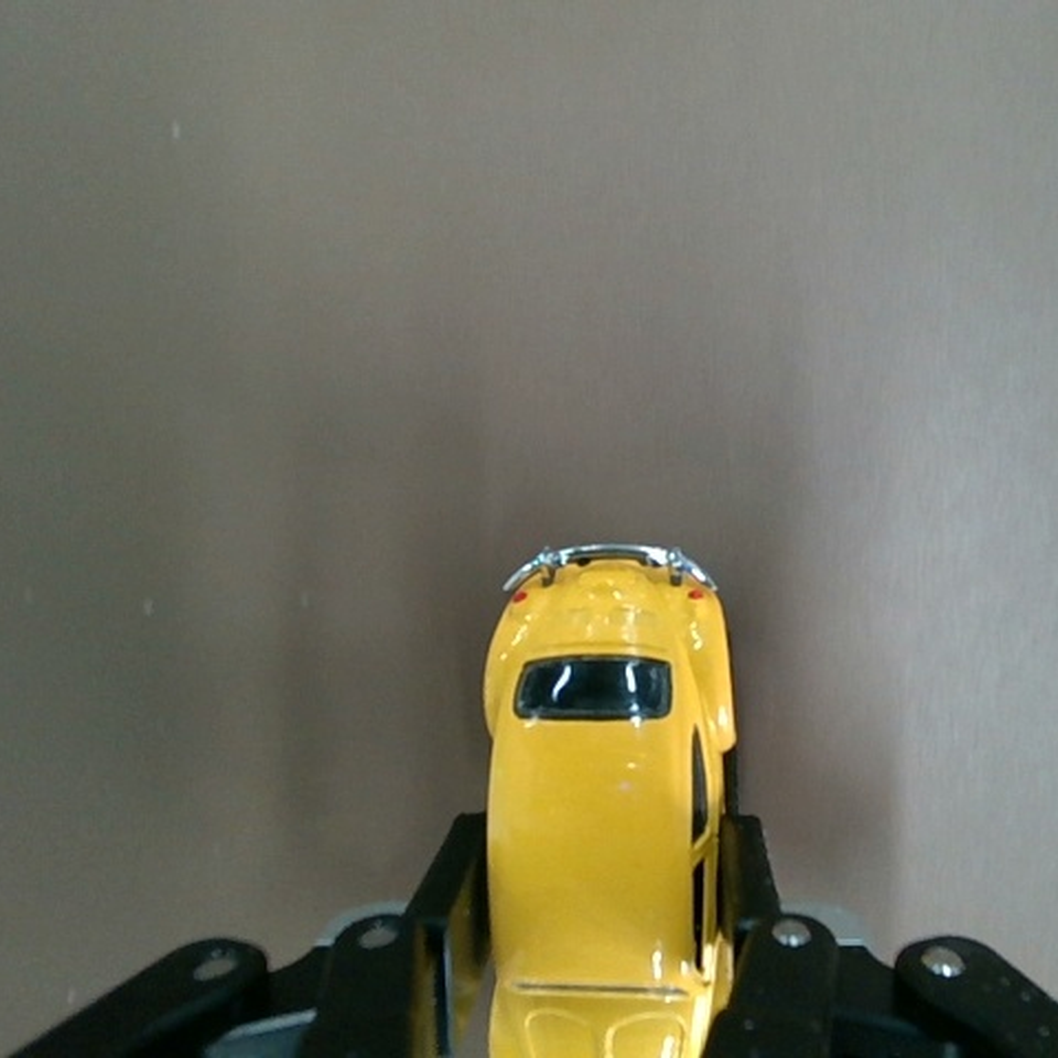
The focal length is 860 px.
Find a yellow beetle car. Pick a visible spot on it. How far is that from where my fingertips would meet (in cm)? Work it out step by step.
Where the fingertips would meet: pixel (605, 861), depth ≈ 16.4 cm
Yellow beetle car: pixel (611, 717), depth ≈ 14.0 cm
Forward = object depth - fingertip depth = 14.0 - 16.4 = -2.4 cm
Right of the fingertips ≈ 0.3 cm
Down from the fingertips ≈ -3.3 cm
Total distance = √(forward² + right² + down²) = √((-2.4)² + 0.3² + (-3.3)²) = 4.1 cm
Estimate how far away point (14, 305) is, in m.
0.185
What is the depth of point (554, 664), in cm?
14.4
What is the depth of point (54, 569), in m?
0.184
